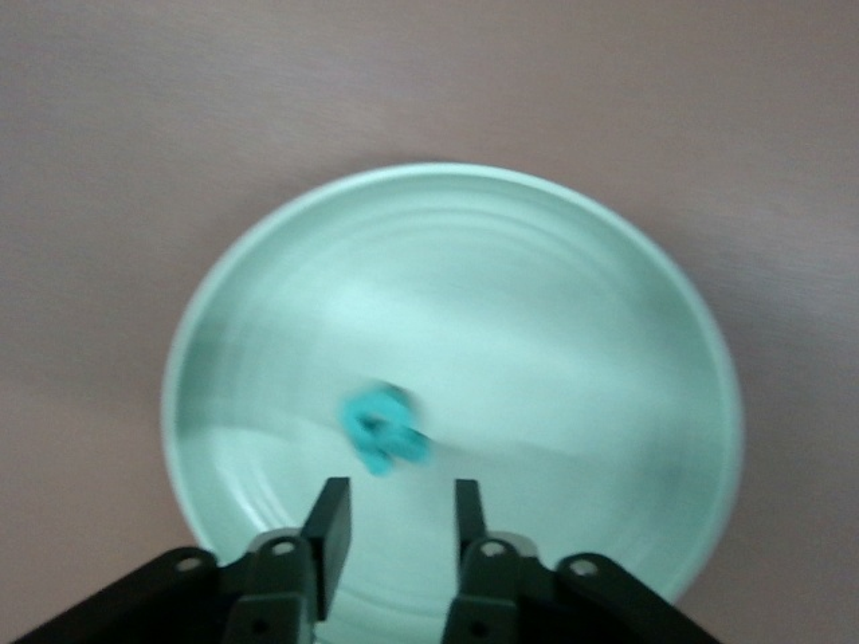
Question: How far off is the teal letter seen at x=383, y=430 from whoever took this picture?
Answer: about 19.8 centimetres

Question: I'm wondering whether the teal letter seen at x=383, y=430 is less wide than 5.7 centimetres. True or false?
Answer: true

